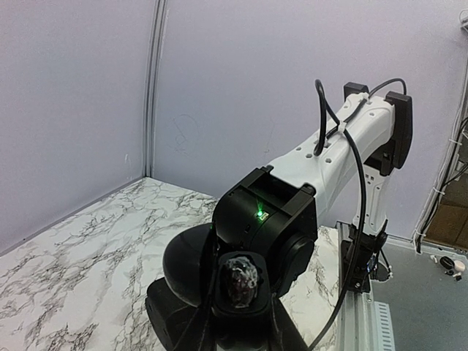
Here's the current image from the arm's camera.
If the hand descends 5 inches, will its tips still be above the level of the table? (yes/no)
yes
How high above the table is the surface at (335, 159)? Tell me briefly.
It's 12.6 inches up.
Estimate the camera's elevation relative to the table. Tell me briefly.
It's 14.6 inches up.
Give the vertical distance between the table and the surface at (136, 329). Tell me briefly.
It's 0.0 inches up.
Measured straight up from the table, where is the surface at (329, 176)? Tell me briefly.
It's 12.1 inches up.
